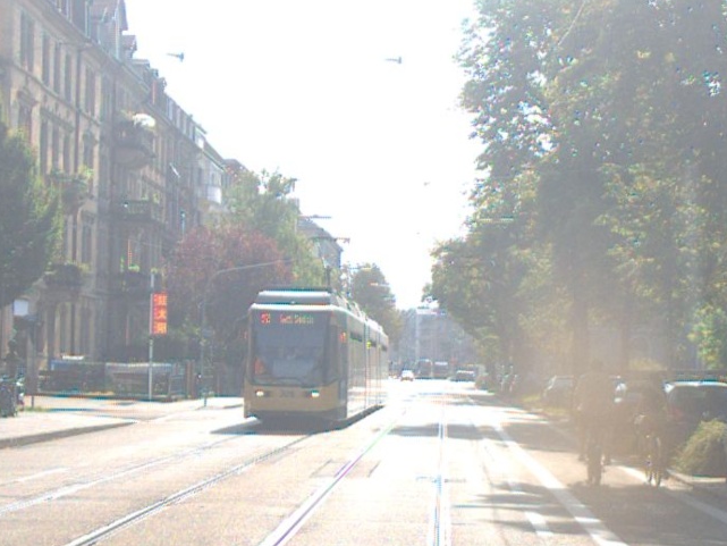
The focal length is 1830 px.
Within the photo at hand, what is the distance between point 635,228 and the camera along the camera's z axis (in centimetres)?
4112

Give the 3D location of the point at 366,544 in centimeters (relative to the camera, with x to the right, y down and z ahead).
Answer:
(3, 232, 1637)

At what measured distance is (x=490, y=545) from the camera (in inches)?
645

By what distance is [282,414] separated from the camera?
44910 mm

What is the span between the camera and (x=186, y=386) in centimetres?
7850

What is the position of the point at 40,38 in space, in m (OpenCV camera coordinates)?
(-13.32, -9.20, 76.12)

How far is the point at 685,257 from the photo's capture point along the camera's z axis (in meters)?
40.8

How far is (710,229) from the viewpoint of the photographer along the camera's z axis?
33.9 m

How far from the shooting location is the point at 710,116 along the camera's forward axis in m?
29.4

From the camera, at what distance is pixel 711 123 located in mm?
29365

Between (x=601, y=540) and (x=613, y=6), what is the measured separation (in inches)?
558

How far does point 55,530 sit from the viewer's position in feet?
55.8

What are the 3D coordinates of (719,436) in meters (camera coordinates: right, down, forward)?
(5.99, 2.61, 30.60)

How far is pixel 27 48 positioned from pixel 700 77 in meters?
49.3

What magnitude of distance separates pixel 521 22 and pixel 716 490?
35.4 meters
